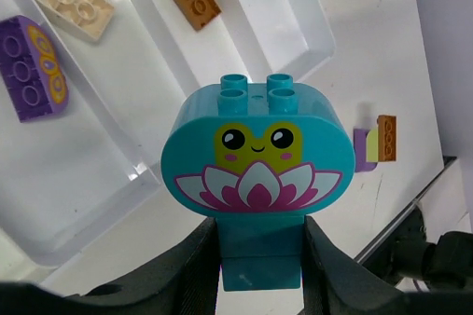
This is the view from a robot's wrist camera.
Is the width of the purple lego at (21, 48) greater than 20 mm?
Yep.
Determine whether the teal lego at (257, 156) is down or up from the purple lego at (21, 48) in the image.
Down.
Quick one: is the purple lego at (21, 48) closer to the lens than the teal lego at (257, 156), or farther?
Farther.
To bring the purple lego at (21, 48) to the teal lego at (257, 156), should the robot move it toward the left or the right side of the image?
Right.
